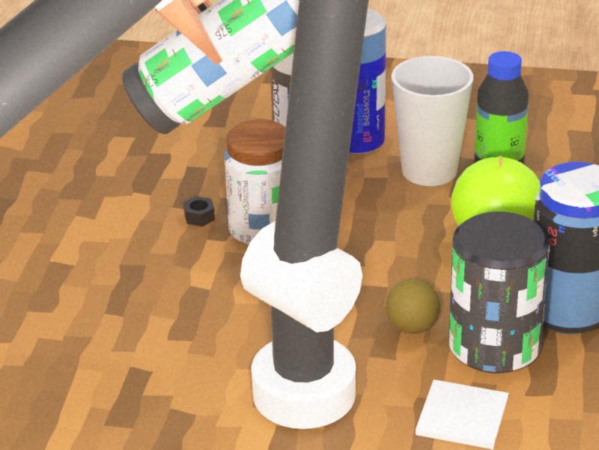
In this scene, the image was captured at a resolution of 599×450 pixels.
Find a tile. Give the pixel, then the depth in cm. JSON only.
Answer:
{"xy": [462, 414], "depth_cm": 123.9}

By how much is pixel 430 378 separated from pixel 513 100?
312 mm

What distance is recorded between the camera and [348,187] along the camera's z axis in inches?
59.25

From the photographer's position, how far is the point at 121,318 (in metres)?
1.353

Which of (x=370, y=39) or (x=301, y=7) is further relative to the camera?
(x=370, y=39)

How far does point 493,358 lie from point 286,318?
0.596ft

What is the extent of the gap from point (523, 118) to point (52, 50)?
67.2 cm

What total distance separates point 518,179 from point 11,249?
0.448 meters

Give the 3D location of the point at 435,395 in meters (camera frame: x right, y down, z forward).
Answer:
(0.105, 0.132, 1.258)

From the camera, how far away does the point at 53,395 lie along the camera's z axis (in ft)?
4.183

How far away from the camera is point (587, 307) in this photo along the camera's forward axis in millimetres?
1302

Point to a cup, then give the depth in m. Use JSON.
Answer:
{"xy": [430, 116], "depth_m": 1.452}

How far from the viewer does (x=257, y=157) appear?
54.09 inches

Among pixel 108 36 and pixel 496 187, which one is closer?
pixel 108 36

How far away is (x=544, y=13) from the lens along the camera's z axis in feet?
11.964

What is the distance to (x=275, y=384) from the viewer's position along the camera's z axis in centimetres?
122.7

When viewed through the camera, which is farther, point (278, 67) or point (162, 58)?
point (278, 67)

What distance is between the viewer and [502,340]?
1.261m

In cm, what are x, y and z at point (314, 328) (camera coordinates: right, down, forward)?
(1.1, 7.5, 117.9)
